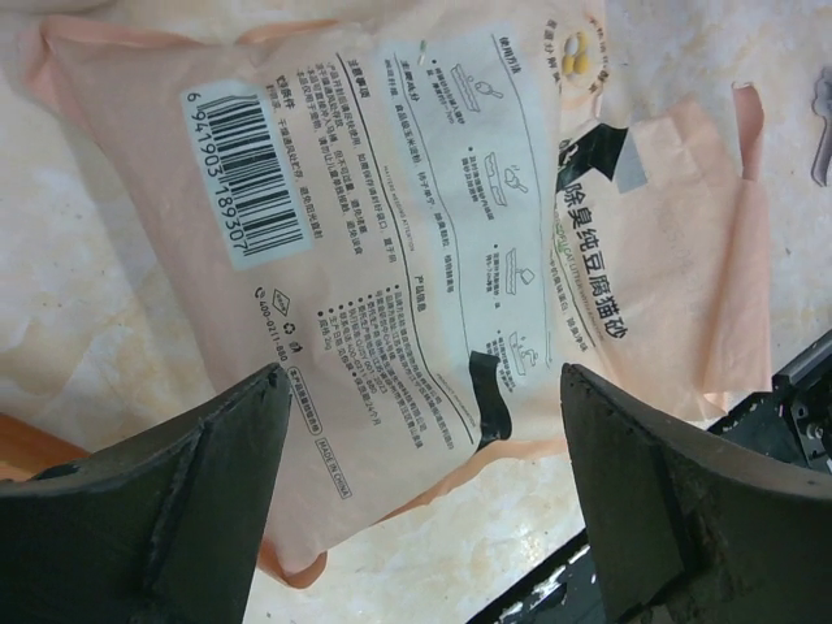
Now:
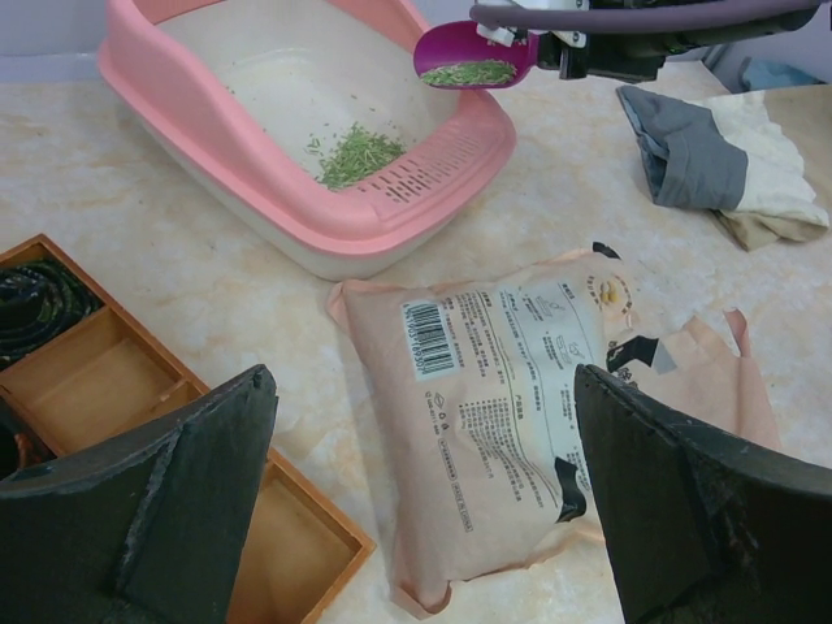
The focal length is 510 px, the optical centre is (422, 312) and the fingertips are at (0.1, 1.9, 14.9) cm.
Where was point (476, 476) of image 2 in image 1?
[354, 425]
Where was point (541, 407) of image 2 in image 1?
[455, 287]
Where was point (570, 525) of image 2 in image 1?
[488, 447]
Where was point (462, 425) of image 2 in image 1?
[325, 345]
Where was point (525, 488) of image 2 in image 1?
[429, 428]
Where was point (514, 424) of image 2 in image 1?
[411, 321]
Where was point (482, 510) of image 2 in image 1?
[366, 468]
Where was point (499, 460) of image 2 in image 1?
[388, 393]
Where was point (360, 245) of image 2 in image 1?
out of view
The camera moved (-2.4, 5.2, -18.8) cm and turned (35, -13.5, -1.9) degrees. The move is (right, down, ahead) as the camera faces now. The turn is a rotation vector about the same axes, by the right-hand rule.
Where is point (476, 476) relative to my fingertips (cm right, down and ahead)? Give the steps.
Same point in image 1: (354, 425)
Lens distortion: small
With the camera's turn undone = (354, 425) rotated by (-35, 13.5, 1.9) degrees = (464, 866)
Disparity in y = 866 - 476 = 390 px
Pixels from centre = 866 - 312 = 554 px
Depth = (focal length * move down - pixels from centre * move ahead) / disparity = (510 * 5.2 - 554 * (-18.8)) / 390 = (2652 - (-10415.2)) / 390 = 13067.2 / 390 = 33.5 cm
Right of the camera = (x - centre x) * depth / focal length = (476 - 422) * 33.5 / 510 = 3.5 cm
Down from the camera = (y - centre y) * depth / focal length = (476 - 312) * 33.5 / 510 = 10.8 cm
From the fingertips = (right, down, depth) - fingertips = (3.5, 10.8, 33.5) - (0.1, 1.9, 14.9) = (3.4, 8.9, 18.6) cm
Would closing now pinch that exact spot? no
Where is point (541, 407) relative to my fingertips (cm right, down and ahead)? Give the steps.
Same point in image 1: (455, 287)
Lens distortion: small
With the camera's turn undone = (455, 287) rotated by (-35, 13.5, 1.9) degrees = (597, 647)
Disparity in y = 647 - 407 = 240 px
Pixels from centre = 647 - 312 = 335 px
Depth = (focal length * move down - pixels from centre * move ahead) / disparity = (510 * 5.2 - 335 * (-18.8)) / 240 = (2652 - (-6298)) / 240 = 8950 / 240 = 37.3 cm
Right of the camera = (x - centre x) * depth / focal length = (541 - 422) * 37.3 / 510 = 8.7 cm
Down from the camera = (y - centre y) * depth / focal length = (407 - 312) * 37.3 / 510 = 6.9 cm
From the fingertips = (right, down, depth) - fingertips = (8.7, 6.9, 37.3) - (0.1, 1.9, 14.9) = (8.6, 5.0, 22.4) cm
Would closing now pinch that exact spot? no
